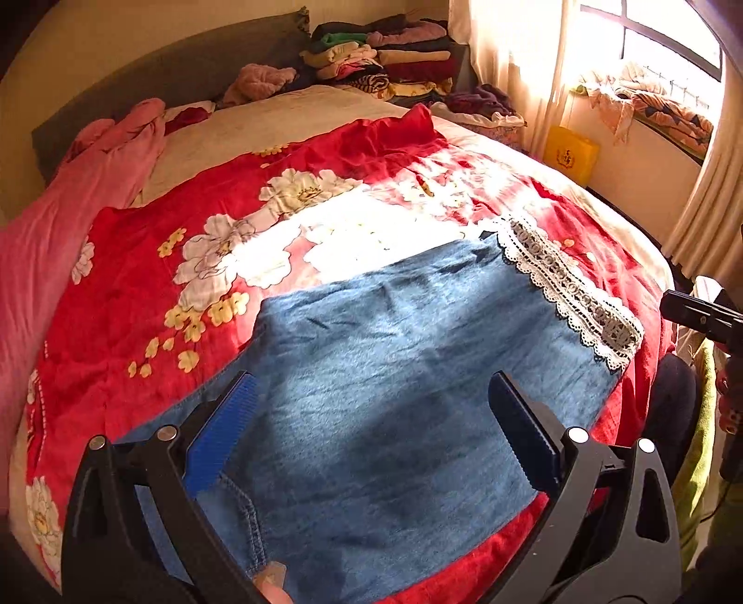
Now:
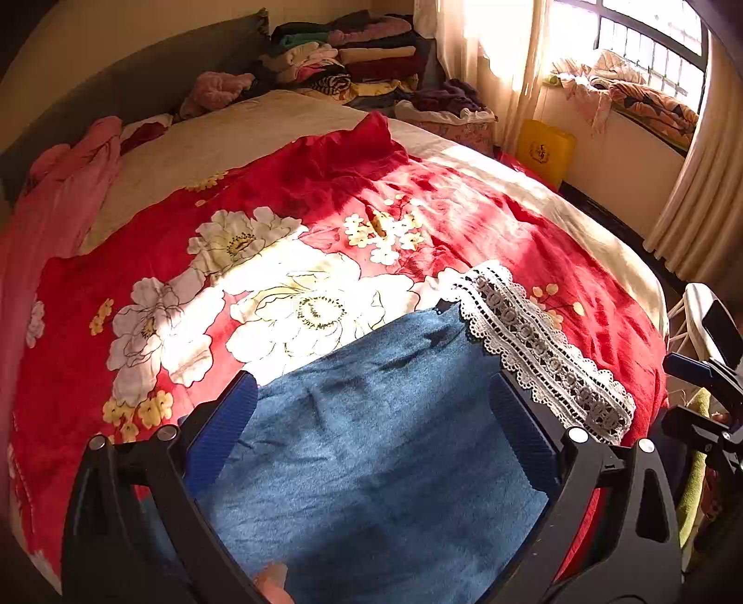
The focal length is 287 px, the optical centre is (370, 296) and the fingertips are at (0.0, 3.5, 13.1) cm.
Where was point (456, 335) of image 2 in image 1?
[495, 257]
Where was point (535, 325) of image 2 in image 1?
[556, 257]
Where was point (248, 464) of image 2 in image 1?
[323, 341]
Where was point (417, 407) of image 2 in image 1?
[468, 301]
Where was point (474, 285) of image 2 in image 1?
[507, 223]
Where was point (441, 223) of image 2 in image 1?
[479, 189]
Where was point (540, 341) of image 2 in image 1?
[560, 269]
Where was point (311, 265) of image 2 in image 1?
[374, 210]
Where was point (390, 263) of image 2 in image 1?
[438, 214]
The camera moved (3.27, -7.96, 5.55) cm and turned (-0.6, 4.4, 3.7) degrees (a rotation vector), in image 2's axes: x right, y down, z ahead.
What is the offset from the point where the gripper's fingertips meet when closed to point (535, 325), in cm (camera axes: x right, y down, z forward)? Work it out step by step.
Same point in image 1: (556, 257)
Lens distortion: too large to triangulate
Depth by eye ≈ 21.0 cm
Right of the camera ≈ 13.8 cm
Down from the camera ≈ 2.5 cm
Offset = (right, down, depth) - fingertips = (13.8, 2.5, 21.0) - (0.0, 3.5, 13.1) = (13.8, -1.0, 7.9) cm
Is that point where the fingertips would close? no
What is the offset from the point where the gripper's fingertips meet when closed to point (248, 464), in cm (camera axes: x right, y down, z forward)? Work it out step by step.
Same point in image 1: (323, 341)
Lens distortion: too large to triangulate
Depth by eye ≈ 15.5 cm
Right of the camera ≈ -8.2 cm
Down from the camera ≈ 11.3 cm
Offset = (right, down, depth) - fingertips = (-8.2, 11.3, 15.5) - (0.0, 3.5, 13.1) = (-8.2, 7.8, 2.4) cm
Is that point where the fingertips would close? no
